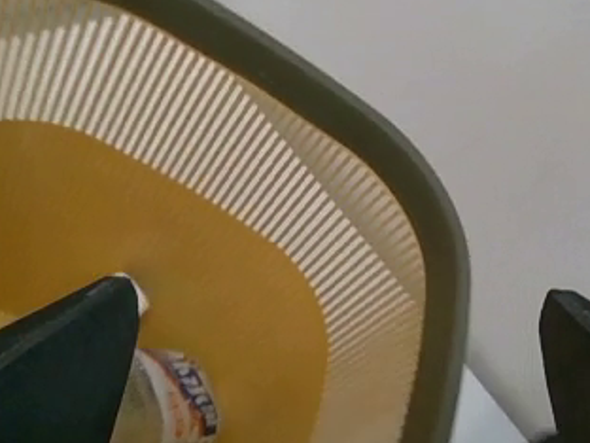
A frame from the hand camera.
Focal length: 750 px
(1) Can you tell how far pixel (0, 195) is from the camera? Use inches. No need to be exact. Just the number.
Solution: 17
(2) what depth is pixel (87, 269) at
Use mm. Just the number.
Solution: 479
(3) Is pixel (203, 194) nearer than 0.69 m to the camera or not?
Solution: Yes
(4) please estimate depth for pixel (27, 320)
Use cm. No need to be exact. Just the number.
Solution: 12
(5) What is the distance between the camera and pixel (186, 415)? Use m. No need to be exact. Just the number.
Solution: 0.40
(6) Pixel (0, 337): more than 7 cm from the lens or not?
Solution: Yes
